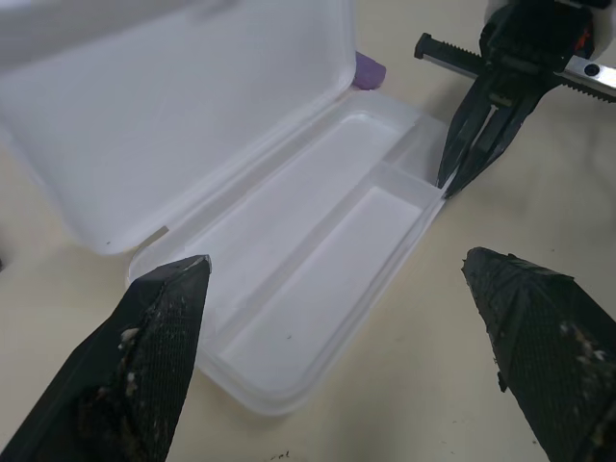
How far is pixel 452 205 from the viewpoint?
236 millimetres

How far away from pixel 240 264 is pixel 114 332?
5.32 inches

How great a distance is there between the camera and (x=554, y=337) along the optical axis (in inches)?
2.68

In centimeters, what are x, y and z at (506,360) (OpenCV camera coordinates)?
(4.3, 2.7, 8.2)

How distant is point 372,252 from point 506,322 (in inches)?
5.04

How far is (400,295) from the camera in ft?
0.636

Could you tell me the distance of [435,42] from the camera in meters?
0.245

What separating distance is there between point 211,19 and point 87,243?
0.425 ft

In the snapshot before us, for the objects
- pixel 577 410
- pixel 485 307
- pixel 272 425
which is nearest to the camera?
pixel 577 410

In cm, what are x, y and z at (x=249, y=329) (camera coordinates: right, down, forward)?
(-2.7, 4.4, 17.7)

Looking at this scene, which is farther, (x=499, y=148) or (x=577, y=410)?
(x=499, y=148)

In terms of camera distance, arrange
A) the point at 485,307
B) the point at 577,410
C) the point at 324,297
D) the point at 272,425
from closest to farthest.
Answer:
the point at 577,410 → the point at 485,307 → the point at 272,425 → the point at 324,297

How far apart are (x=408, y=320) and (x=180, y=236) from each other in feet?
0.413

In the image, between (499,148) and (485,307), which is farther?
(499,148)

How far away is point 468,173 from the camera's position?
8.96 inches

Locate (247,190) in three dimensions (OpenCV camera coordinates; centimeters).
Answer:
(-3.7, -2.6, 23.2)

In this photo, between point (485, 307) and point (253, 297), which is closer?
point (485, 307)

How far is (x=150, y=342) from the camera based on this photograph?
2.60 inches

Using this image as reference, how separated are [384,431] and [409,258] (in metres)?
0.089

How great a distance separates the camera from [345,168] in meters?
0.249

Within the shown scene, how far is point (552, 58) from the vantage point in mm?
199

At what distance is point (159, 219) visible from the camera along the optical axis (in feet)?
0.693
